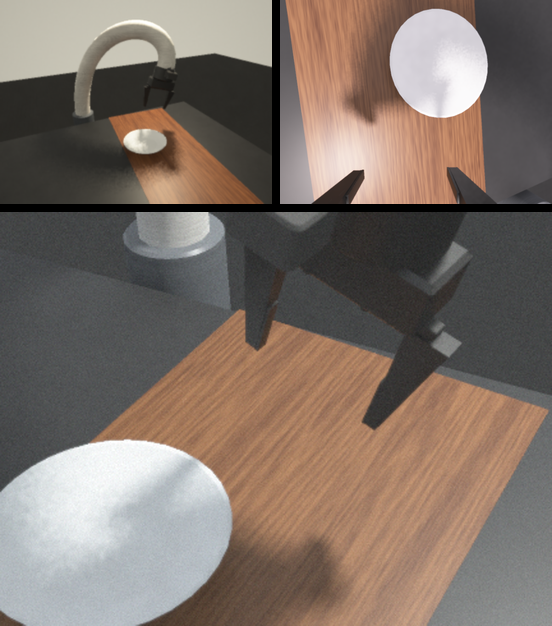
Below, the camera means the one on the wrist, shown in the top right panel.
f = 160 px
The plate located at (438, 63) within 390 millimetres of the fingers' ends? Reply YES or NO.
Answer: YES
